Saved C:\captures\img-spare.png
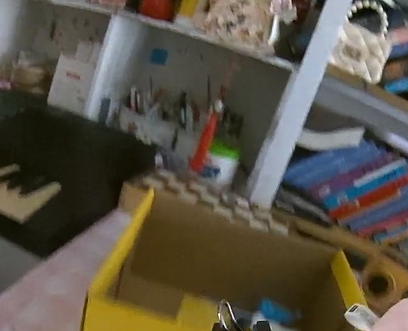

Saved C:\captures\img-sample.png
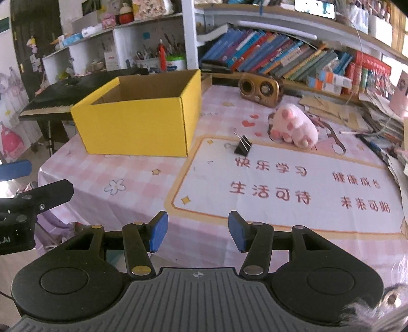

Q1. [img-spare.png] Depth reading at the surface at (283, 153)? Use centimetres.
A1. 69.0cm.

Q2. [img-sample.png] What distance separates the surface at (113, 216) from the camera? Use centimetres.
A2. 30.9cm.

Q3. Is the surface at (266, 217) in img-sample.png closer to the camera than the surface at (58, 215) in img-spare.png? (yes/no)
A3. Yes.

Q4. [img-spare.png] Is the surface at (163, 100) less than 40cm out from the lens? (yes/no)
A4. No.

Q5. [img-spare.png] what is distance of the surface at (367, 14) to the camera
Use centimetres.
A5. 64.5cm.

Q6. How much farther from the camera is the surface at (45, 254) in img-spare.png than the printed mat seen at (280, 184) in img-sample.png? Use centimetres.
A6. 18.5cm.

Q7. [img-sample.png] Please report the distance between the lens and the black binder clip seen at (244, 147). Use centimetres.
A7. 34.6cm.

